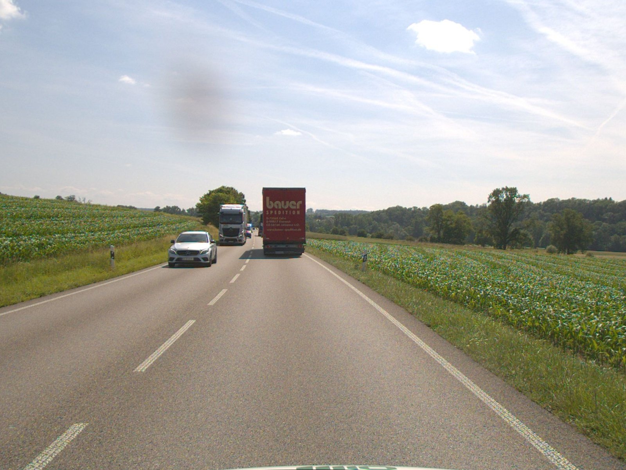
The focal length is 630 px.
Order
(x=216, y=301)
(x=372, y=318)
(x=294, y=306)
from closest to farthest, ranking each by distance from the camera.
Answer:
(x=372, y=318)
(x=294, y=306)
(x=216, y=301)

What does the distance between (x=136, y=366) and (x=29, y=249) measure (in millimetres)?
18363

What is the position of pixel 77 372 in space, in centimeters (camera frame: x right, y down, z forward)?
(-250, 139, 671)

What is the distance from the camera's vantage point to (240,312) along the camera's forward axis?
473 inches

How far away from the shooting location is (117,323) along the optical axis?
10513 millimetres

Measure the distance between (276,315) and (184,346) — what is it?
3.37m

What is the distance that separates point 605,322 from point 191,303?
868 cm

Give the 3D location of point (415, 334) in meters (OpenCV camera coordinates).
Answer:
(1.56, 1.43, 9.60)

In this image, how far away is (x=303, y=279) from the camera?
20.3 m

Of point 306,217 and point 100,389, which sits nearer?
point 100,389

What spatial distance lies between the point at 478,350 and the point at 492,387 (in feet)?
5.81

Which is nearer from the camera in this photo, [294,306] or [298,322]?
[298,322]

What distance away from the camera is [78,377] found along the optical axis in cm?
670

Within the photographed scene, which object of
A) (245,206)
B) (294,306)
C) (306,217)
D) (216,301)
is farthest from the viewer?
(245,206)

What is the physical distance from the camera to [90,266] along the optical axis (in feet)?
82.0

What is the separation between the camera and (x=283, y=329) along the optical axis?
999 centimetres

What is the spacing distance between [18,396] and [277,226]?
3083 centimetres

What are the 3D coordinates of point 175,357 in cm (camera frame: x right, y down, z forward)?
(-166, 141, 764)

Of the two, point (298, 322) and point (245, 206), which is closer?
point (298, 322)

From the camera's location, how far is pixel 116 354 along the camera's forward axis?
7928 mm

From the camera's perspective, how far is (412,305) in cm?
1262

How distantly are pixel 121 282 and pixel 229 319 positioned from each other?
28.8 ft

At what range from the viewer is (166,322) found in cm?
1067
